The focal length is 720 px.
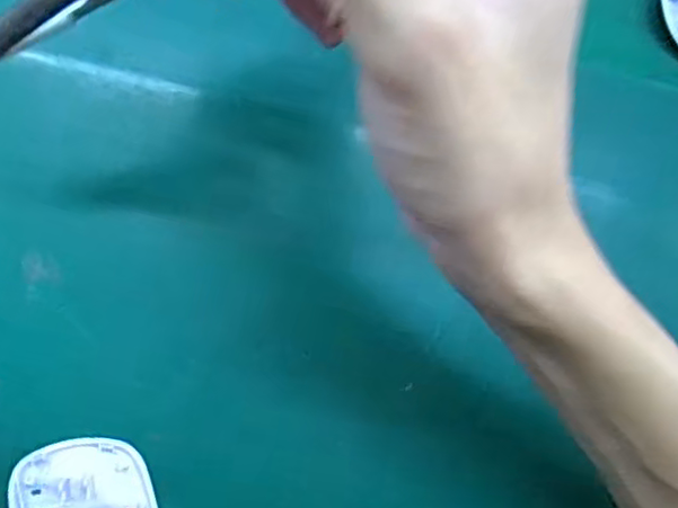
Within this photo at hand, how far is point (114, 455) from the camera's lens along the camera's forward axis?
27.9 centimetres

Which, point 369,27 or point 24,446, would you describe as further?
point 24,446

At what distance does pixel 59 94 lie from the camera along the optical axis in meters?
0.286

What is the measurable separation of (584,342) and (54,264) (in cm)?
20.2

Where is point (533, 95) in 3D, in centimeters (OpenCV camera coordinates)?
(4.3, -3.4, 17.0)

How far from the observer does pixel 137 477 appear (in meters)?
0.281

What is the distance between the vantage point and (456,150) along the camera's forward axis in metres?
0.162

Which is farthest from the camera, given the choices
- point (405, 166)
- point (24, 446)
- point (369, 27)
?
point (24, 446)

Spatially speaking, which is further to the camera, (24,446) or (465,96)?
(24,446)

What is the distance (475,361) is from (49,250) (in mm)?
182

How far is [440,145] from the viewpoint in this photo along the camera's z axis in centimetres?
16.2

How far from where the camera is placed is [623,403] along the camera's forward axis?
211 mm

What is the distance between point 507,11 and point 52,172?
0.637 ft

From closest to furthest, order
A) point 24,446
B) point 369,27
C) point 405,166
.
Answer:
point 369,27 → point 405,166 → point 24,446

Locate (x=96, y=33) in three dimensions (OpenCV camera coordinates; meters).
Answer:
(-0.094, -0.084, 0.290)

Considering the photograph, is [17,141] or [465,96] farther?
[17,141]

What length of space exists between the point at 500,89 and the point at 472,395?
0.180 metres

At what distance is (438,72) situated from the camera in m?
0.152

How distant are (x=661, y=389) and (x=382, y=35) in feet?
0.431

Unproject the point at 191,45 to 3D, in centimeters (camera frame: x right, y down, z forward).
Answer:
(-6.0, -8.3, 30.4)

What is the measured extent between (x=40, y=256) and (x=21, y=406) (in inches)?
2.37

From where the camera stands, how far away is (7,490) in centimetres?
26.9

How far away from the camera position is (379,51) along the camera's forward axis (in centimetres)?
15.1
